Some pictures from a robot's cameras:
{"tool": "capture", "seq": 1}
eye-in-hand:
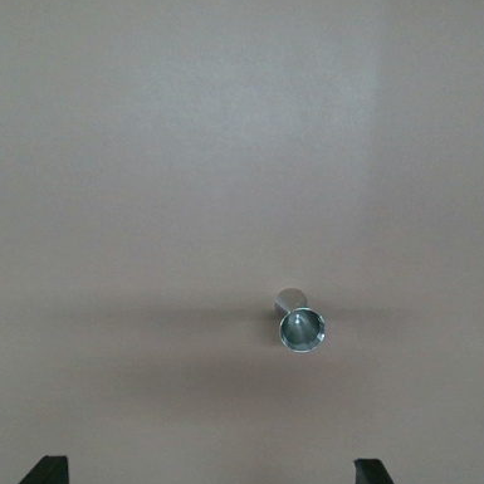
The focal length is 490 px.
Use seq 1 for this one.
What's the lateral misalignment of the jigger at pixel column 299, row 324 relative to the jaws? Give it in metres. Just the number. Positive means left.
-0.07
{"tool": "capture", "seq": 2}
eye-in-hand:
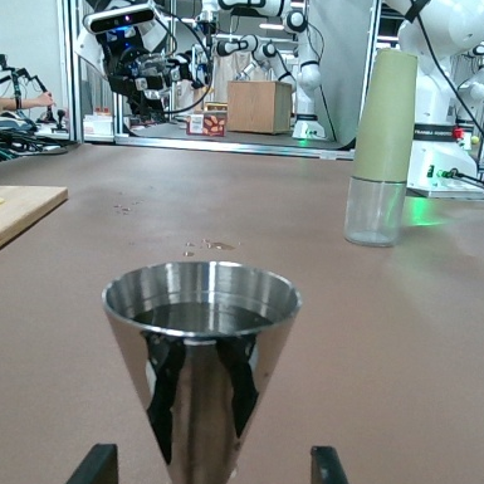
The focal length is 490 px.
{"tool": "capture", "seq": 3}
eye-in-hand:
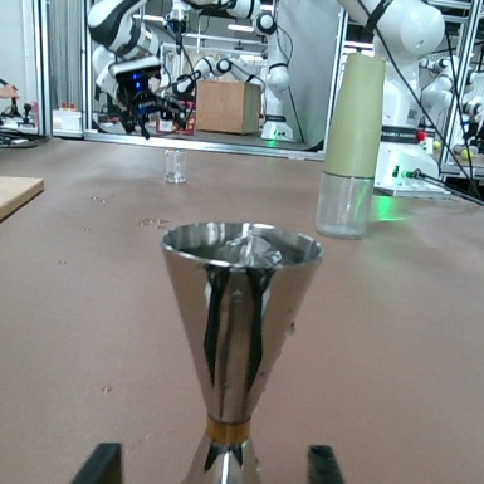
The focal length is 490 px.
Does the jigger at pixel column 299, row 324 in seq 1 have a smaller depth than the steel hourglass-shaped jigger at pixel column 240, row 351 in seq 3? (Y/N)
N
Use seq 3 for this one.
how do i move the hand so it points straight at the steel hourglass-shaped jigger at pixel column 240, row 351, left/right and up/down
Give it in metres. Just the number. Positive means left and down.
-0.01, -0.05
